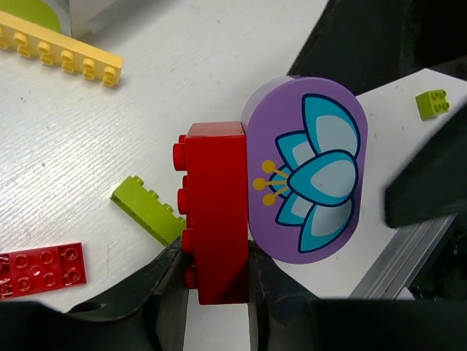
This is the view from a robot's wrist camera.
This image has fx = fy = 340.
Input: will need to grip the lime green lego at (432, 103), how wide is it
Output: Just about 38 mm.
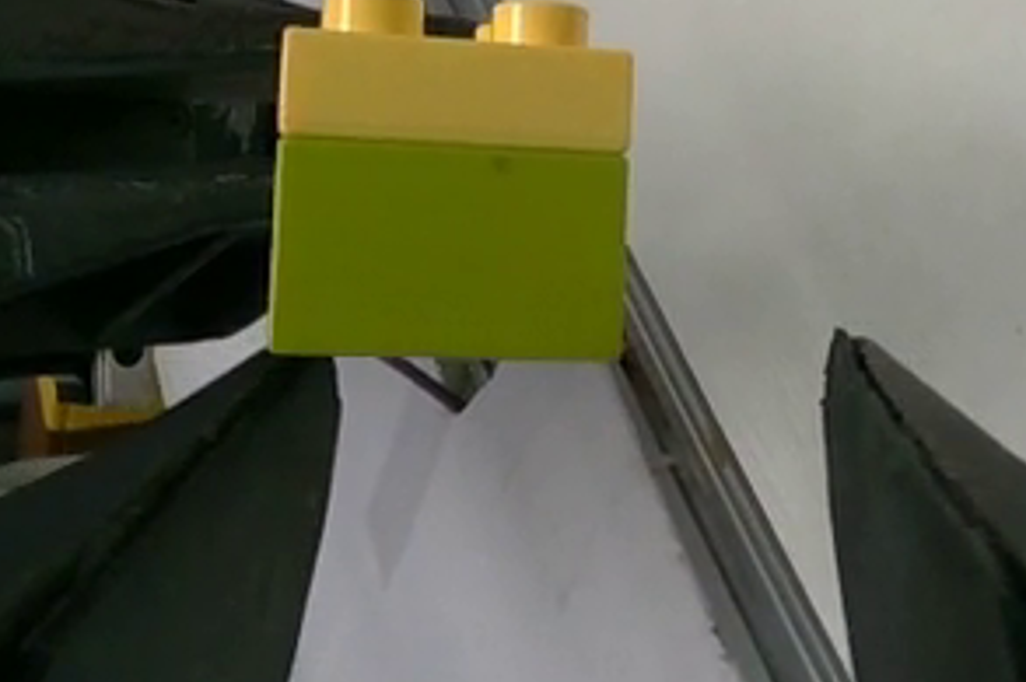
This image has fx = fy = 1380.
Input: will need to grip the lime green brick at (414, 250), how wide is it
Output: Just about 19 mm.
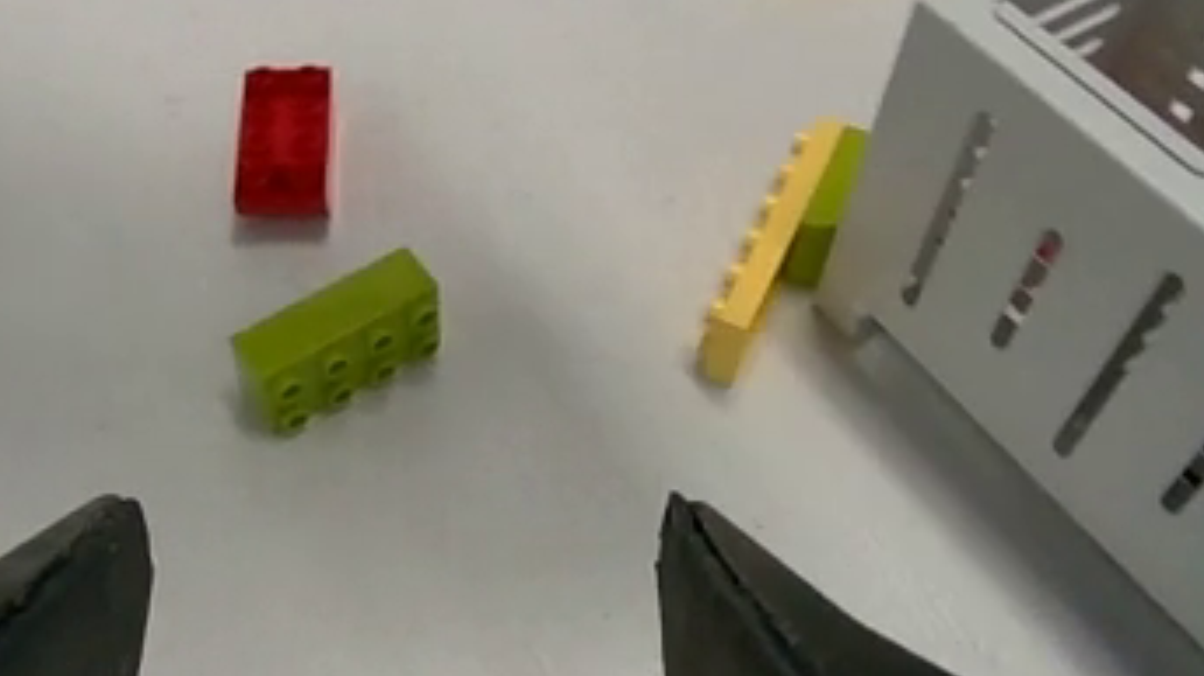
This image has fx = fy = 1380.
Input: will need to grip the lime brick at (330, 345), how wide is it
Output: Just about 35 mm.
